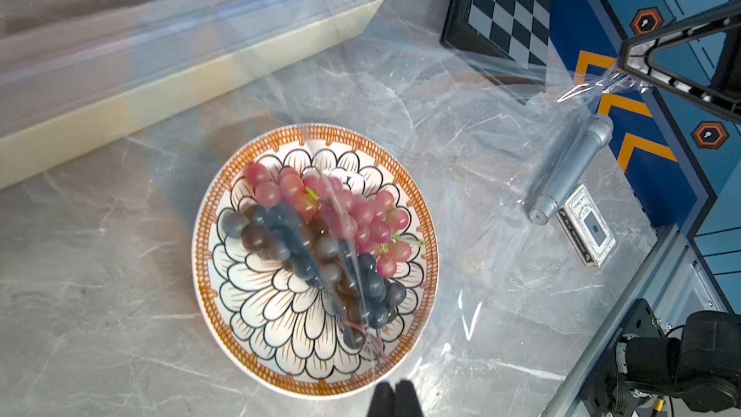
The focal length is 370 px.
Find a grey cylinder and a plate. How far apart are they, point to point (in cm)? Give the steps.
Grey cylinder: pixel (596, 132), depth ≈ 54.2 cm
Plate: pixel (274, 328), depth ≈ 27.9 cm
Gap in the image plane ≈ 42.6 cm
Depth gap = 54.2 - 27.9 = 26.3 cm
Straight-line distance = √(gap in the image plane² + depth gap²) = √(42.6² + 26.3²) = 50.1 cm
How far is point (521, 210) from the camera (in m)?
0.47
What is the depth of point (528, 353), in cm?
40.8
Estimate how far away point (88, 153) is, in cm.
26.4
